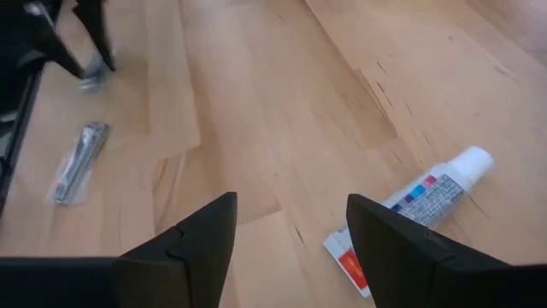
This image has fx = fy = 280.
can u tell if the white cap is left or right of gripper right
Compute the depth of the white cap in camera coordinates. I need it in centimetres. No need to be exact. 15
